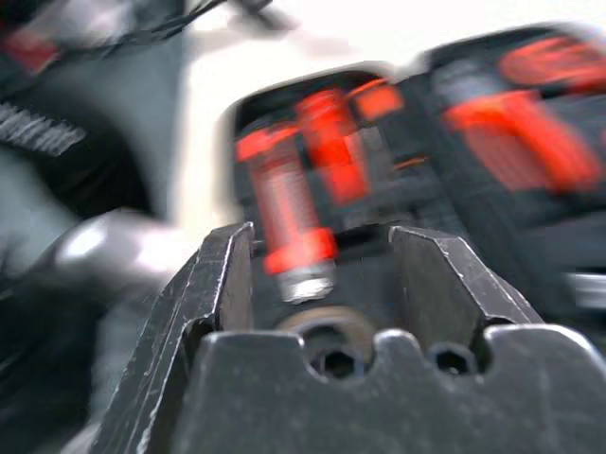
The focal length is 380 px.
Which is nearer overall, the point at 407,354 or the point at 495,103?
the point at 407,354

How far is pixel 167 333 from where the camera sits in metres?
0.062

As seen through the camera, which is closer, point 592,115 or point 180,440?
point 180,440

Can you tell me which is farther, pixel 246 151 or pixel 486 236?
pixel 246 151

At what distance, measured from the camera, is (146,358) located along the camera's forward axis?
2.43 inches

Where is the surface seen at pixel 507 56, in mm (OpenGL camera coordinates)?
(158, 127, -279)

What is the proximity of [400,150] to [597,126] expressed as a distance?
114 millimetres

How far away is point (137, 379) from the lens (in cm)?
6.3

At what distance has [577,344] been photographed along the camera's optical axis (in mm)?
62

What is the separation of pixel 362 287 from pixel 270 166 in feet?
0.356

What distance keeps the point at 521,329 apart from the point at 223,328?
0.171ft

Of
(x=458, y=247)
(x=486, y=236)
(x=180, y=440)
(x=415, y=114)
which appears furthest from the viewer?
(x=415, y=114)

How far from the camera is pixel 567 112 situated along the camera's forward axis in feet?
0.762

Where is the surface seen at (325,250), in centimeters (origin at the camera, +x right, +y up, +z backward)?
(1.6, -1.5, -21.5)

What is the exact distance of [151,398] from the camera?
0.062 metres

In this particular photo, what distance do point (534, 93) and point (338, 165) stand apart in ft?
0.465

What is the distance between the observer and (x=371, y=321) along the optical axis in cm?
18.8

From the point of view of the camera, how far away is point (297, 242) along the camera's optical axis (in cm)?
22.0

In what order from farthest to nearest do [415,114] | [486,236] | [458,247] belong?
[415,114]
[486,236]
[458,247]

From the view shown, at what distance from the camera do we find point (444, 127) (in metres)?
0.245

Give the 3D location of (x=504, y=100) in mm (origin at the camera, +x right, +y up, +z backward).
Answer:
(138, 83, -247)

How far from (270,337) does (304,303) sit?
139mm

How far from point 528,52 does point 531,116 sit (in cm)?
8.3
